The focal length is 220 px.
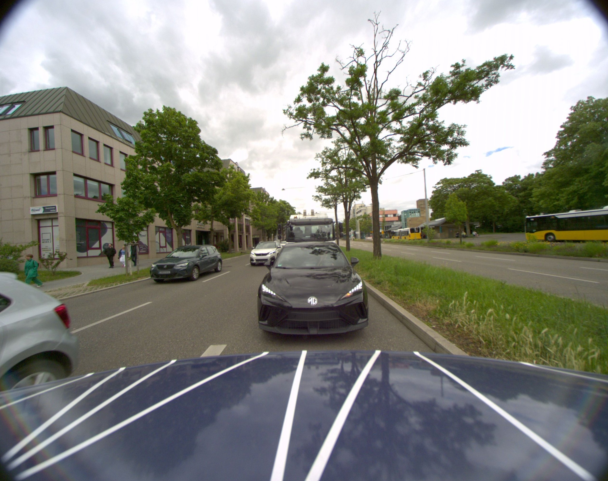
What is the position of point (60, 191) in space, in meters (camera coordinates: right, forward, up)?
(-17.20, 15.49, 3.47)

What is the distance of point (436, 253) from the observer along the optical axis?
19493 mm

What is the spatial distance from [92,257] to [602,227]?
136 feet

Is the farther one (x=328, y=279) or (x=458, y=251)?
(x=458, y=251)

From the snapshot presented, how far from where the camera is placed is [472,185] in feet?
149

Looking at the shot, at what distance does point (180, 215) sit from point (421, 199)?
220ft

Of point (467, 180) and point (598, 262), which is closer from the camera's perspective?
point (598, 262)

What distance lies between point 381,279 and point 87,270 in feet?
62.6

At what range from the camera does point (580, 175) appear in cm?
2355

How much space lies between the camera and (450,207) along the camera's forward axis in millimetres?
23619

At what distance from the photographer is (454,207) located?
22.9 meters

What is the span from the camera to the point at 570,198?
22978mm

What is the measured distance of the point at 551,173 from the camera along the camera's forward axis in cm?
2403

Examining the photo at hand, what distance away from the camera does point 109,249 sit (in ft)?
50.6

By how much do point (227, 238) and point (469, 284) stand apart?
32331 mm

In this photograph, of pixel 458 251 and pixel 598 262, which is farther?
pixel 458 251

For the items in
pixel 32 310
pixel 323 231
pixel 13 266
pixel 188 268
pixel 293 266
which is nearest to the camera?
pixel 32 310

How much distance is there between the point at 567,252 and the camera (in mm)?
12526

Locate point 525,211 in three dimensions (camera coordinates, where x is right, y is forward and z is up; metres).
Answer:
(53.49, 52.39, 6.96)

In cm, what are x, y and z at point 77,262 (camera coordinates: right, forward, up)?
(-1671, 1619, -165)

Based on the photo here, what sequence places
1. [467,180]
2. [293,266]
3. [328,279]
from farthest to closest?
[467,180] > [293,266] > [328,279]

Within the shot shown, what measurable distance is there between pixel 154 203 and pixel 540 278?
22487mm

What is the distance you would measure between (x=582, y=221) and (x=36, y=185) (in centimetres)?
4536
